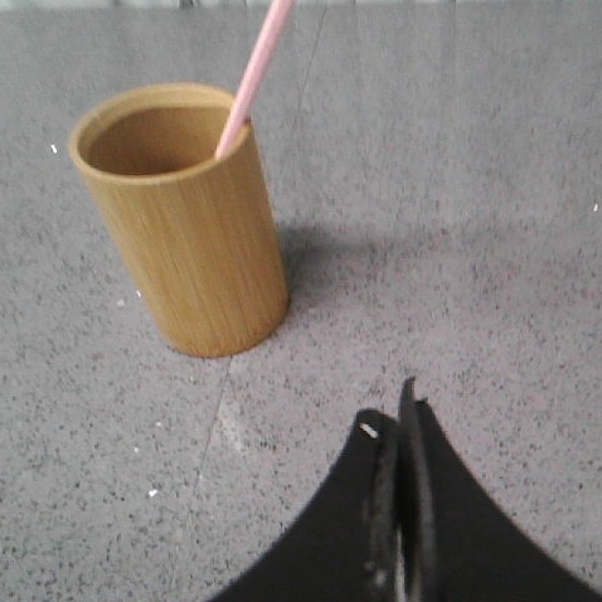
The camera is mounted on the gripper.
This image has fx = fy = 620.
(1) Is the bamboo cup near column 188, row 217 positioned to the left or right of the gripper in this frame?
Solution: left
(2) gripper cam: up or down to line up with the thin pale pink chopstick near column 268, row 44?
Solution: up
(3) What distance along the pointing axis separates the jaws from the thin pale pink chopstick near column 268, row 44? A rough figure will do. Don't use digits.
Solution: eighteen centimetres
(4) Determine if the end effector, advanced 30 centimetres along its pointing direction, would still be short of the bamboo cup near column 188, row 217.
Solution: nope
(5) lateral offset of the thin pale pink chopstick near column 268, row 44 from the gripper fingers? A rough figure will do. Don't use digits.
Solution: five centimetres to the left
